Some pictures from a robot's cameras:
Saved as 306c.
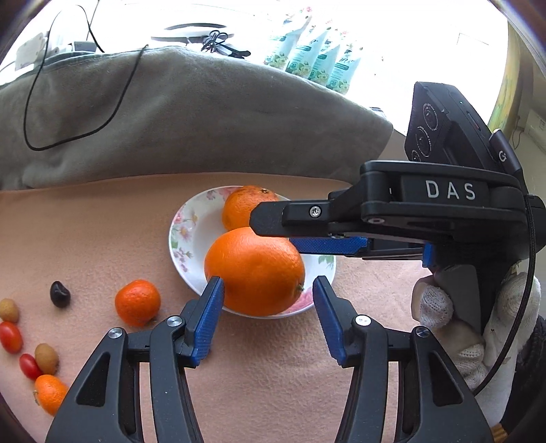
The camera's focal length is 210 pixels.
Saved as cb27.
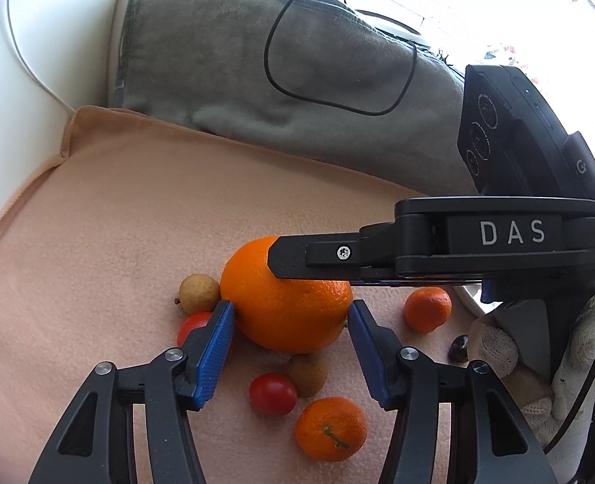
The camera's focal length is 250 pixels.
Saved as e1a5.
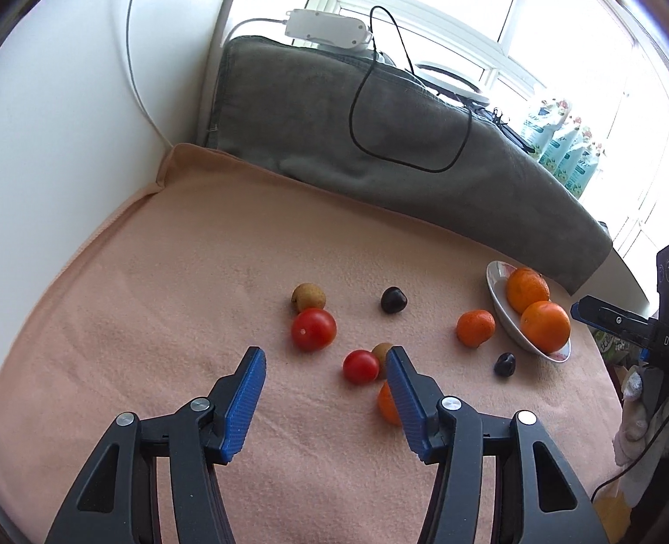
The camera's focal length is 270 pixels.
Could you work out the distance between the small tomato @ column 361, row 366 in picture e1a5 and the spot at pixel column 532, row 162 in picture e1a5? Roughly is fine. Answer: 40 cm
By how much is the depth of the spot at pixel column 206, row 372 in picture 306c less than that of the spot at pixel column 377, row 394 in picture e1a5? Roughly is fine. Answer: 5 cm
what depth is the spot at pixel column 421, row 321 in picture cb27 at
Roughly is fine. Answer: 17 cm
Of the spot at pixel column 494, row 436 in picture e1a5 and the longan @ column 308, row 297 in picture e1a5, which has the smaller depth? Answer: the spot at pixel column 494, row 436 in picture e1a5
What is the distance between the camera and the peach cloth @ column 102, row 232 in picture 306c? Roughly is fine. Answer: 19 cm
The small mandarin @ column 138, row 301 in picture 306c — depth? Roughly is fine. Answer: 13 cm
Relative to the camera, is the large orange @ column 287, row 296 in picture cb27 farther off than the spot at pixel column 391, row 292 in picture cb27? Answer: no
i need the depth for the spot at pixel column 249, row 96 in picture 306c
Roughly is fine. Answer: 24 cm
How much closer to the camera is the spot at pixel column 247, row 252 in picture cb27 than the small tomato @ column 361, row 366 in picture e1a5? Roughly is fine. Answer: 4 cm
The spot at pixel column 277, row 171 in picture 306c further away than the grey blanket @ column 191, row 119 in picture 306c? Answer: yes
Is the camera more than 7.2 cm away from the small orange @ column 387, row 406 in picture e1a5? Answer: yes
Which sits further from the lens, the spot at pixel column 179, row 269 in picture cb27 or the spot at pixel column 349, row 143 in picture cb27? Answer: the spot at pixel column 349, row 143 in picture cb27
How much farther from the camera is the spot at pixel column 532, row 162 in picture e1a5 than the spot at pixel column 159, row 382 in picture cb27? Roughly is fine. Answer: 25 cm
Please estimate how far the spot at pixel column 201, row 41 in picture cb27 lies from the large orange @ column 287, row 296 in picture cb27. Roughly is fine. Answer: 27 cm
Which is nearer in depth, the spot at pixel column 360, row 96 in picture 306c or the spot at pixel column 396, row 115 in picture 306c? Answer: the spot at pixel column 360, row 96 in picture 306c
